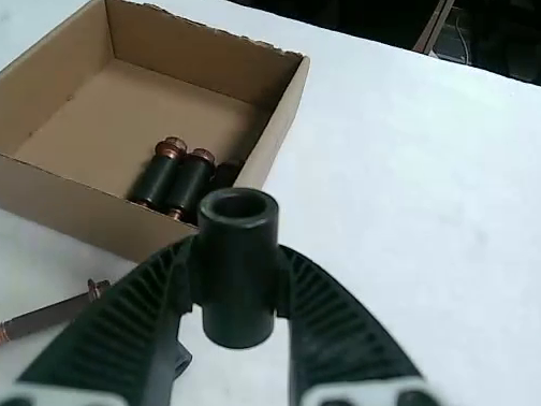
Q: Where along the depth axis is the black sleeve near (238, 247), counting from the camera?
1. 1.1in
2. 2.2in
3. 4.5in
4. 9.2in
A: 3. 4.5in
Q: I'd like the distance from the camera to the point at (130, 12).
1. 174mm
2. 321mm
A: 2. 321mm
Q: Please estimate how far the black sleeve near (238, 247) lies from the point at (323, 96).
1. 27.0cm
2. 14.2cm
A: 1. 27.0cm
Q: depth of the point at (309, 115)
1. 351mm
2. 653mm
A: 1. 351mm
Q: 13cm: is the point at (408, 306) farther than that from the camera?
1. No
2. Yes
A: 2. Yes
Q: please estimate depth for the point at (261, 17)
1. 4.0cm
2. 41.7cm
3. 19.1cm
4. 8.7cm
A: 2. 41.7cm
